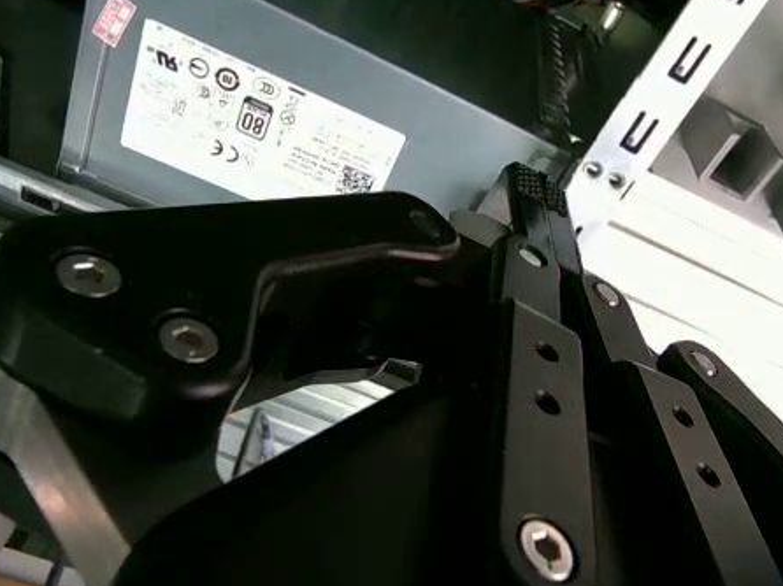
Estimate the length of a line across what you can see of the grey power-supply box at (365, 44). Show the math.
Actual size: about 15.2 cm
Edge pixels: (82, 38), (539, 49)
Size in the image = sqrt((539 - 82)^2 + (49 - 38)^2) = 457 px
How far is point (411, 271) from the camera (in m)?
0.109
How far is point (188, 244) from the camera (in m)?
0.085
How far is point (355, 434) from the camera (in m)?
0.078
